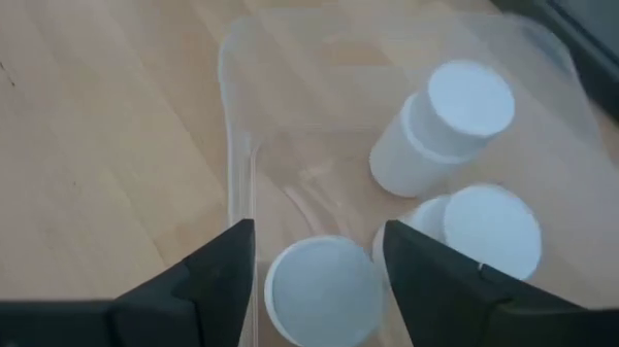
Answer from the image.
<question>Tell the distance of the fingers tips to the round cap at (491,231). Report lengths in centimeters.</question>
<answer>5.9 cm, roughly.</answer>
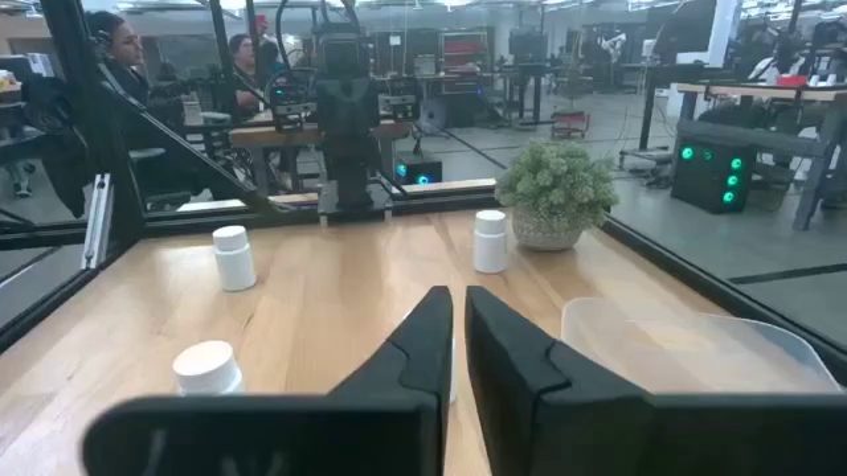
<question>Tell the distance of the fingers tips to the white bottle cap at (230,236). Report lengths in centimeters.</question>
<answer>44.2 cm, roughly.</answer>
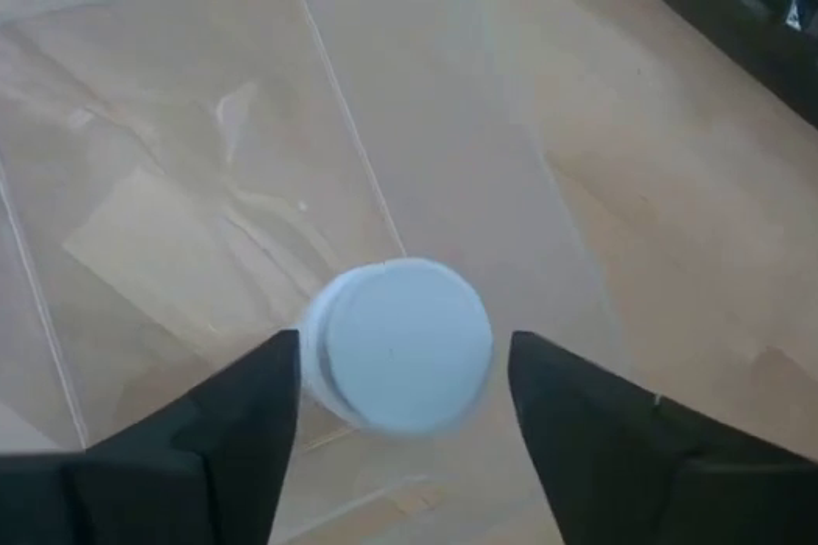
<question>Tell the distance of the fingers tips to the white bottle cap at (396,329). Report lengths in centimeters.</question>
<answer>1.3 cm, roughly.</answer>
